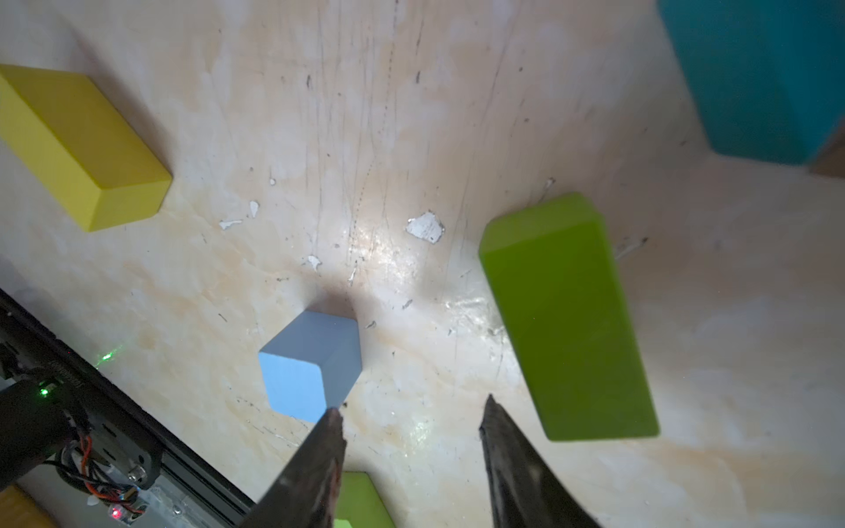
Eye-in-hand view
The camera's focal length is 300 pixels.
Q: To give the green brick at pixel 600,378 more sideways clearance from the light blue cube at pixel 309,360, which way should the green brick at pixel 600,378 be slid in the image, left or right?
1: right
2: left
A: 1
Q: If a tape measure were stretched from the green brick at pixel 600,378 to the light blue cube at pixel 309,360, which way would it unroll in the image, right or left?
1: right
2: left
A: 2
